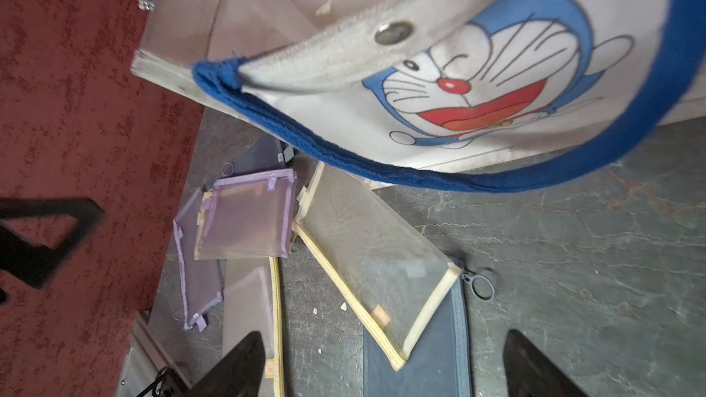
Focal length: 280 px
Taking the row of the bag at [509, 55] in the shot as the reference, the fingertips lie below it.
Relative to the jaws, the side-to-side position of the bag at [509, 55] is 2.3 inches to the right.
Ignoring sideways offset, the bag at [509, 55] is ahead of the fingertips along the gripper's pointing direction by 3.1 inches.
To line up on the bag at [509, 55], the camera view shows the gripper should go up.
